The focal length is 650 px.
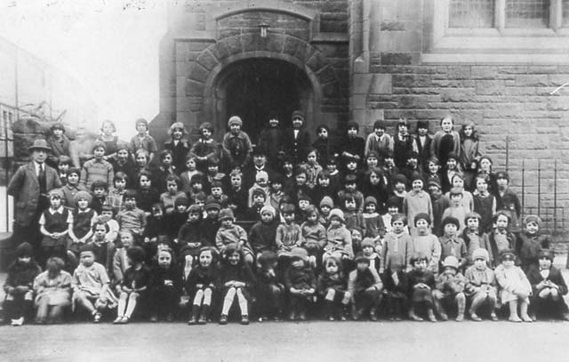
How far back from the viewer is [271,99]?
1152cm

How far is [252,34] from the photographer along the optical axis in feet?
35.9

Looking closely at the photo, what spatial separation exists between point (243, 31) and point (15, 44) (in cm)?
383

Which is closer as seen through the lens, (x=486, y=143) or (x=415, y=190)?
(x=415, y=190)

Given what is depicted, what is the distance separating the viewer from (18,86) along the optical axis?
553 inches

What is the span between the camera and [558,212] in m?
9.95

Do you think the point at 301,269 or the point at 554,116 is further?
the point at 554,116

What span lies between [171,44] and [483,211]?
6011 mm

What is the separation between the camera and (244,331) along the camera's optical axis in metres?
5.94

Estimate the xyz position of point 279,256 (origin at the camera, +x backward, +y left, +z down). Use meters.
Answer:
(-6.80, 0.05, 0.79)

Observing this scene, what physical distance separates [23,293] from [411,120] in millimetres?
6054

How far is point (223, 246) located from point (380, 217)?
6.10 ft

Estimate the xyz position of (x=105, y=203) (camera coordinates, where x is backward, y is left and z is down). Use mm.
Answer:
(-7508, 2057, 255)

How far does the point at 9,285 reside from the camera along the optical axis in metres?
6.36

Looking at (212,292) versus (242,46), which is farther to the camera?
(242,46)

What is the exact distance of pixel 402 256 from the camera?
686cm

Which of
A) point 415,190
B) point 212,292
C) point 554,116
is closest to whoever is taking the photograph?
point 212,292

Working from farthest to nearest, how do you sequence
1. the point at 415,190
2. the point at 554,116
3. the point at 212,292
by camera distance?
the point at 554,116, the point at 415,190, the point at 212,292

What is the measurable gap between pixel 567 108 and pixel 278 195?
16.5 ft

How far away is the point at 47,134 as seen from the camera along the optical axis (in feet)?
27.3

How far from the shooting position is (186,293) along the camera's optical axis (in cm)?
652

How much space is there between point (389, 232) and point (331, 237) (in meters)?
0.64

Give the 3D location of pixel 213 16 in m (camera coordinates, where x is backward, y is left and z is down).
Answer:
(-10.86, 1.17, -2.73)
